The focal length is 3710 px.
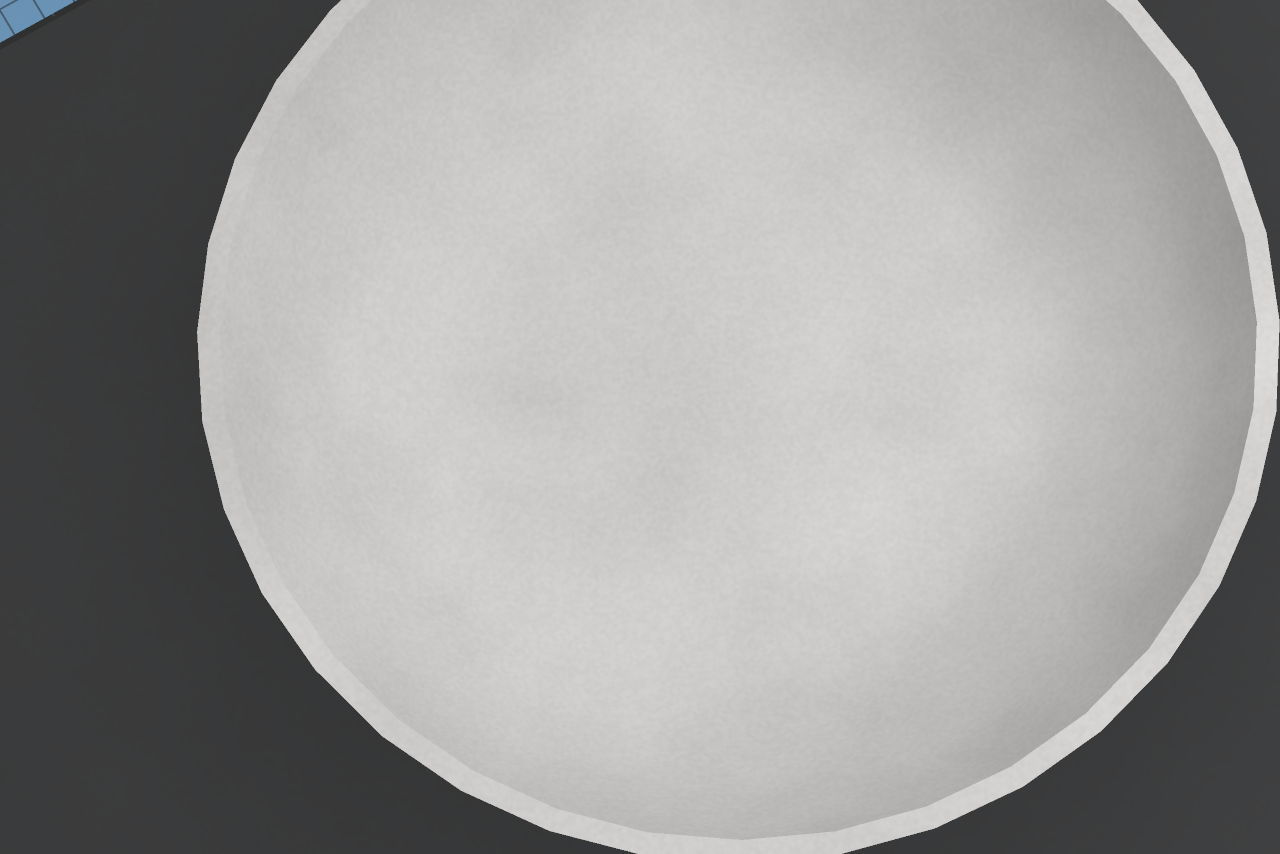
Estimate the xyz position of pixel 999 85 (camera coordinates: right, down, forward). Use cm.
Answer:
(5.0, -4.8, 51.7)

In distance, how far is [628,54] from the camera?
0.52 metres

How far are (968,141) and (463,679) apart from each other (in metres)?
0.10

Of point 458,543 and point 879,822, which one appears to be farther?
point 458,543

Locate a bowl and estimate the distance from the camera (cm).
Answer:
(738, 396), 51.3 cm

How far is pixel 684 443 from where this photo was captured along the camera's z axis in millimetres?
512

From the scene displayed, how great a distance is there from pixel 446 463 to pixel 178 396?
40mm

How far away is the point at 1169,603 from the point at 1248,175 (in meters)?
0.07

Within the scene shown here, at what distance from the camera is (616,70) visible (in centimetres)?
52.4

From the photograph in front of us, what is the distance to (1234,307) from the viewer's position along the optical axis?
0.49m

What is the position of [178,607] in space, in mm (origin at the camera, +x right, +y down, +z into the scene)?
(-64, 25, 511)

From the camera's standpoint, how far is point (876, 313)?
1.694ft

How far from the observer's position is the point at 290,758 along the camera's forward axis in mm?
504

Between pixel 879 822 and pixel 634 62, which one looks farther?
pixel 634 62

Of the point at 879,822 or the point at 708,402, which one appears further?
the point at 708,402

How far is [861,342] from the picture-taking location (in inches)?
20.29

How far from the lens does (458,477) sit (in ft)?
1.67

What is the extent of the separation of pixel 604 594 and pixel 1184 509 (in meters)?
0.08
